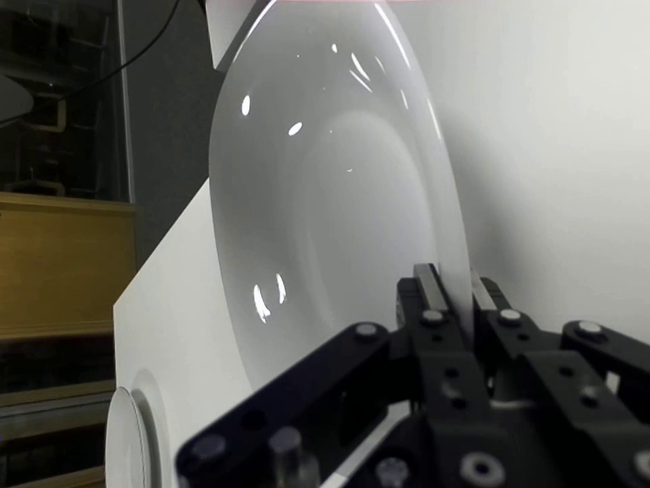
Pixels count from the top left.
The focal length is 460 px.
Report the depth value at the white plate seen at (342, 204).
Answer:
0.267m
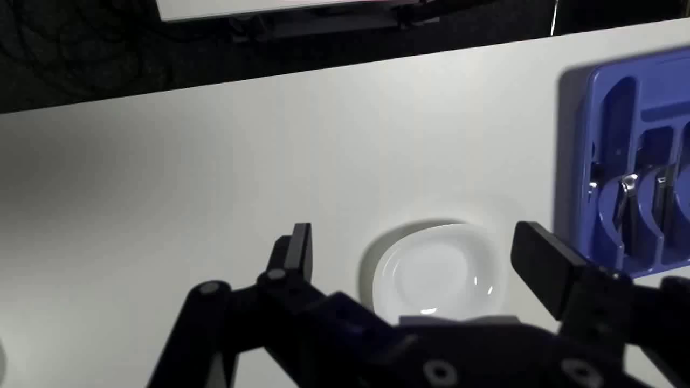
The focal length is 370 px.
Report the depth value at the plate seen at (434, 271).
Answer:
0.585m
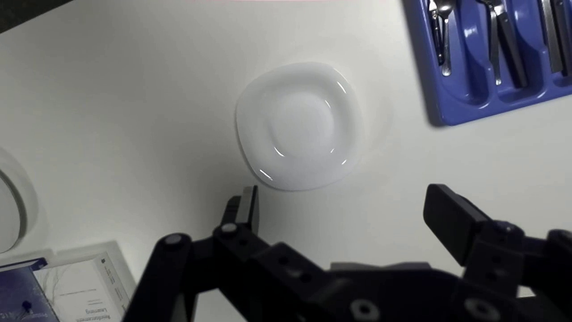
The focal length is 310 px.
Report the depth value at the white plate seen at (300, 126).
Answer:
0.553m
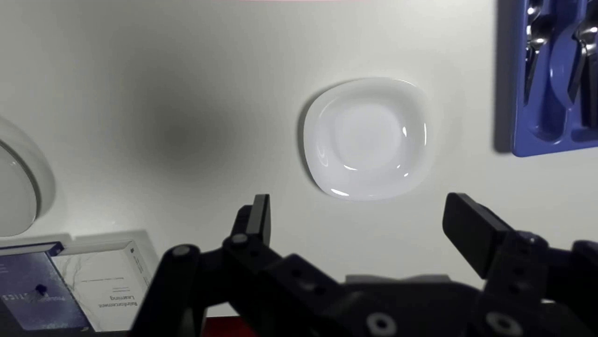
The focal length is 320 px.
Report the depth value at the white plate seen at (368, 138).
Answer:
0.561m
